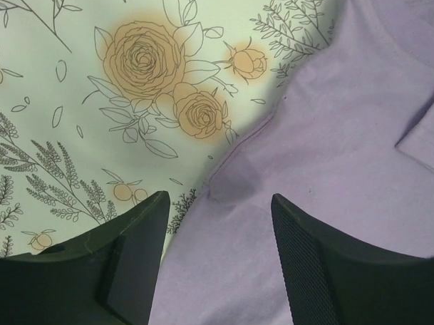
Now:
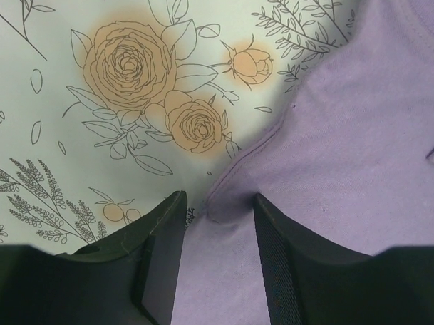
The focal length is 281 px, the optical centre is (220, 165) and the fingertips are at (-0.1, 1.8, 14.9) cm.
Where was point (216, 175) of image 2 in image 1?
[217, 158]
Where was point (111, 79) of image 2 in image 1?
[128, 71]
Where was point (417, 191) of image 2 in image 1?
[388, 175]
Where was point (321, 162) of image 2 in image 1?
[308, 148]
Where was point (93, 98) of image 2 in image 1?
[111, 87]
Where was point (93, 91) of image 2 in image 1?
[111, 81]
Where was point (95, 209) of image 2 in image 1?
[106, 188]
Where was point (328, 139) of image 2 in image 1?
[314, 127]
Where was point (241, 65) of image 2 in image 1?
[240, 62]
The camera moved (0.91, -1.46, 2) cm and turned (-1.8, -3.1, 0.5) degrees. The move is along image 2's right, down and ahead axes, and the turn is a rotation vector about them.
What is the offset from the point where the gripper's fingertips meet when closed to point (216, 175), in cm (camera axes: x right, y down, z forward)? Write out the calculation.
Match in image 1: (217, 158)
Lens distortion: small
Without the rotation = (217, 158) rotated by (1.8, 3.1, -0.5) degrees = (232, 149)
Shift in y = 149 - 175 = -26 px
Pixels from centre = 149 - 165 = -16 px
Depth = (focal length * move down - pixels from centre * move ahead) / shift = (281 * (-1.46) - (-16) * 2) / (-26) = (-410.26 - (-32)) / (-26) = -378.26 / (-26) = 14.5 cm
Right of the camera = (x - centre x) * depth / focal length = (216 - 220) * 14.5 / 281 = -0.2 cm
Down from the camera = (y - centre y) * depth / focal length = (175 - 165) * 14.5 / 281 = 0.5 cm
From the fingertips = (right, down, depth) - fingertips = (-0.2, 0.5, 14.5) - (-0.1, 1.8, 14.9) = (-0.1, -1.3, -0.4) cm
Would closing now pinch that exact spot? maybe
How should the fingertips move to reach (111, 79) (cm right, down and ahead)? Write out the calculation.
Match in image 1: (128, 71)
Lens distortion: small
Without the rotation = (128, 71) rotated by (1.8, 3.1, -0.5) degrees = (143, 63)
Shift in x = 143 - 111 = 32 px
Pixels from centre = 143 - 220 = -77 px
Depth = (focal length * move right - pixels from centre * move ahead) / shift = (281 * 0.91 - (-77) * 2) / 32 = (255.71 - (-154)) / 32 = 409.71 / 32 = 12.8 cm
Right of the camera = (x - centre x) * depth / focal length = (111 - 220) * 12.8 / 281 = -5.0 cm
Down from the camera = (y - centre y) * depth / focal length = (79 - 165) * 12.8 / 281 = -3.9 cm
From the fingertips = (right, down, depth) - fingertips = (-5.0, -3.9, 12.8) - (-0.1, 1.8, 14.9) = (-4.9, -5.7, -2.1) cm
Would closing now pinch that exact spot? no
